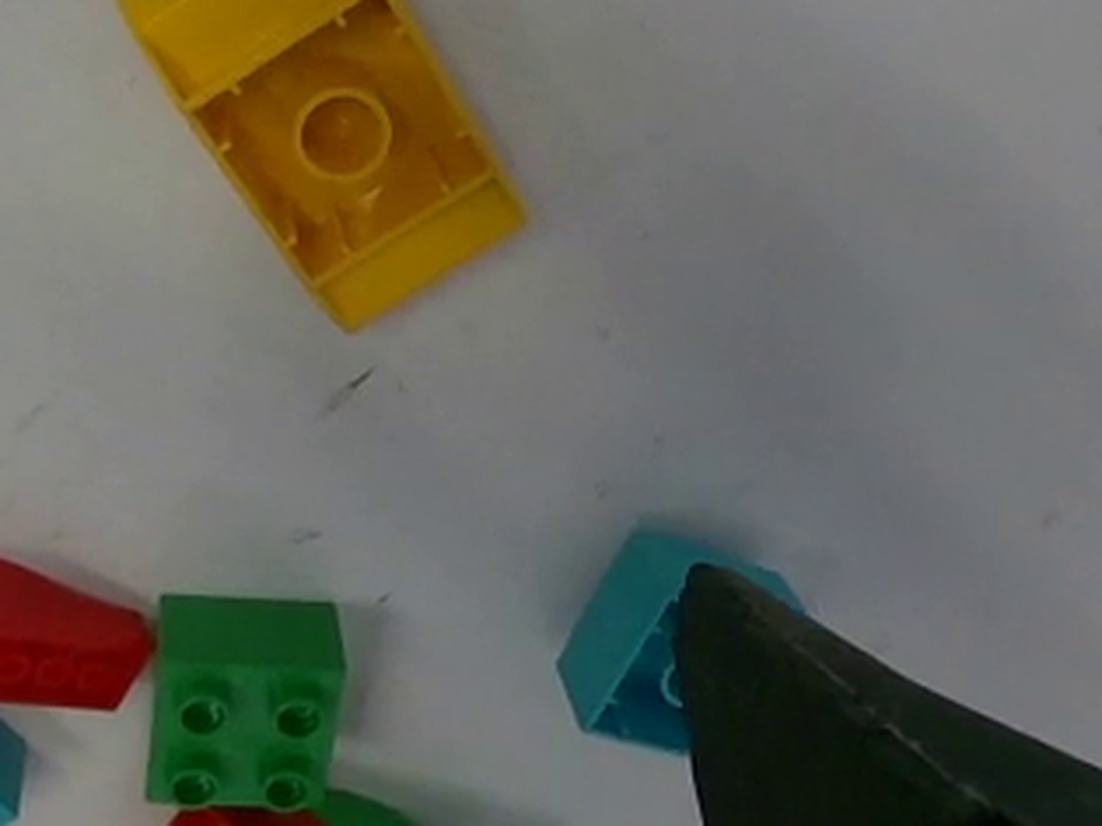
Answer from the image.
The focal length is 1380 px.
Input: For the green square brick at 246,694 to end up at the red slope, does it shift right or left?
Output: left
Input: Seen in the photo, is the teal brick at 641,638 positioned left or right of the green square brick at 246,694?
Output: right
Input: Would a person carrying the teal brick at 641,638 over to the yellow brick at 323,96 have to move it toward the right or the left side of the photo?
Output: left
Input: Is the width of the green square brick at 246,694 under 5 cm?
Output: yep
